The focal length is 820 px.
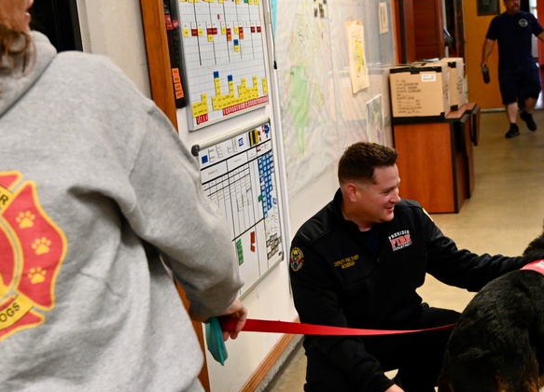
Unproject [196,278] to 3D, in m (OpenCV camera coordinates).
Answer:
(-0.10, 0.11, 1.08)

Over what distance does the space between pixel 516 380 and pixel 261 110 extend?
167cm

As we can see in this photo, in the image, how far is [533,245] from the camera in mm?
2658

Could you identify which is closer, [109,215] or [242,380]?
[109,215]

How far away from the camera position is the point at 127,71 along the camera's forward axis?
242cm

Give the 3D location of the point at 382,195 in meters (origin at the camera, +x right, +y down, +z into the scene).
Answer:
(0.36, 0.00, 2.66)

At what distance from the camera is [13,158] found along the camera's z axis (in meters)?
0.91

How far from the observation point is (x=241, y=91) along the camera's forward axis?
3116mm

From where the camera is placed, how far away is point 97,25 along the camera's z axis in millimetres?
2258

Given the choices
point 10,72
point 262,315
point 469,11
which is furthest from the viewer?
point 469,11

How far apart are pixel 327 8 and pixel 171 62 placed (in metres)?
2.13

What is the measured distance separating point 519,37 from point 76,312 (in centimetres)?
999

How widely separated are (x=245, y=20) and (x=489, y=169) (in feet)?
17.7

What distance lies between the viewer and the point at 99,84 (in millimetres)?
944

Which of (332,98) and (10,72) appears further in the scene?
(332,98)

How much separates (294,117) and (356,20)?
1.66 m

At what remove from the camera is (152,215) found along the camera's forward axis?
0.99 m

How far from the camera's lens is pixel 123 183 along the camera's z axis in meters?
0.94

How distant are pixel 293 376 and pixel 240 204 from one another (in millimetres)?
927

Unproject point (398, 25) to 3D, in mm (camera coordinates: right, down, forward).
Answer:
(1082, -1454, 6999)

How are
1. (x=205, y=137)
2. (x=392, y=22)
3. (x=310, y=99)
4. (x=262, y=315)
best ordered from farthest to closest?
(x=392, y=22) > (x=310, y=99) > (x=262, y=315) > (x=205, y=137)

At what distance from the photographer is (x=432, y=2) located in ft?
27.5

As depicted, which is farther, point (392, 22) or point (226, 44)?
point (392, 22)
